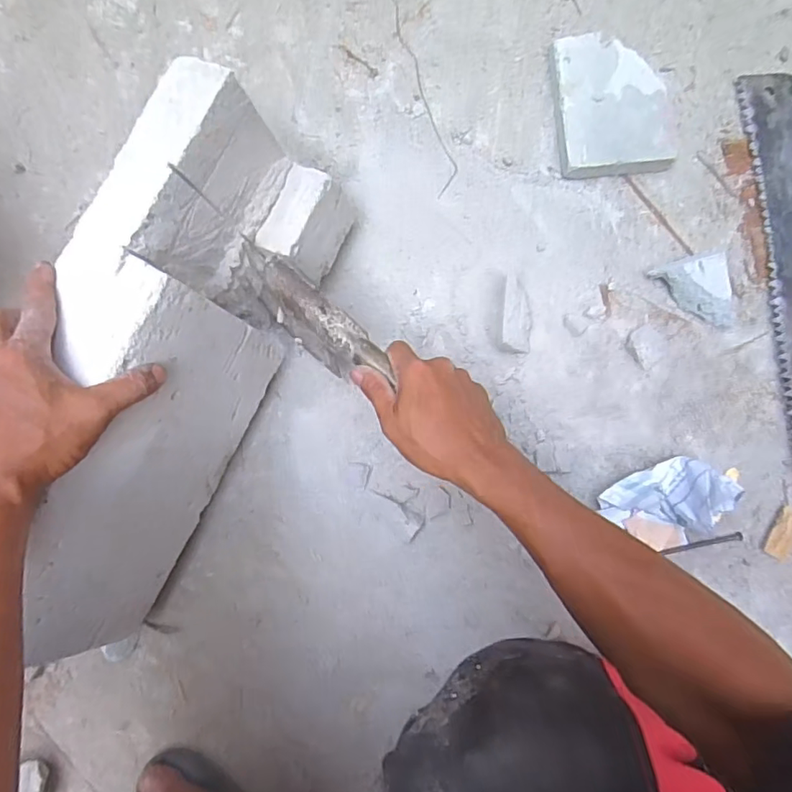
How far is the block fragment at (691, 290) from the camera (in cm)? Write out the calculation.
Edges: (647, 276), (729, 276)
True span ~ 8.7 cm
Span in the image = 729 - 647 = 82 px
Focal length ~ 550 px
Depth = focal length * true span / span in the image = 550 * 8.7 / 82 = 58.4 cm
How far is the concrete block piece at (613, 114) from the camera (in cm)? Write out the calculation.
Edges: (593, 32), (593, 177)
True span ~ 16.2 cm
Span in the image = 177 - 32 = 145 px
Depth = focal length * true span / span in the image = 550 * 16.2 / 145 = 61.4 cm
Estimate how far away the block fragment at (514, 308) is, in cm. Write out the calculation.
Edges: (517, 275), (512, 352)
True span ~ 8.1 cm
Span in the image = sqrt((517 - 512)**2 + (352 - 275)**2) = 77 px
Depth = focal length * true span / span in the image = 550 * 8.1 / 77 = 57.9 cm
